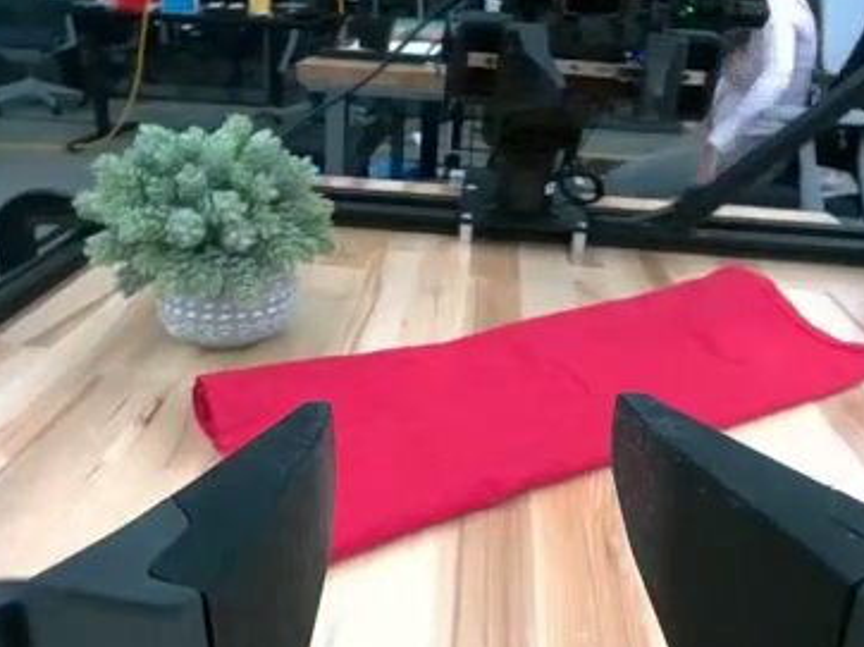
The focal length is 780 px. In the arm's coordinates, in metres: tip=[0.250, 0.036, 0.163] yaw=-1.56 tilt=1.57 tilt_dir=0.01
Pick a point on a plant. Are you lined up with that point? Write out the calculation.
Plant: pixel (213, 216)
Spot straight below the gripper: below the image
Gap right in the image ≈ -0.115 m
Gap up in the image ≈ 0.341 m
Image right, in the arm's axes = (cos(yaw), sin(yaw)) = (cos(-1.56), sin(-1.56)) = (0.011, -1.000)
Image up, in the arm's axes = (-sin(yaw), cos(yaw)) = (1.000, 0.011)
Move = gap right × image right + gap up × image up = -0.115 × (0.011, -1.000) + 0.341 × (1.000, 0.011) = (0.340, 0.119) m
Goal = tip + move = (0.250, 0.036) + (0.340, 0.119) = (0.590, 0.155) m
Distance to move = √(0.340² + 0.119²) = 0.360 m
Lined up (within 0.02 m)? 0.360 ≥ 0.02, so no
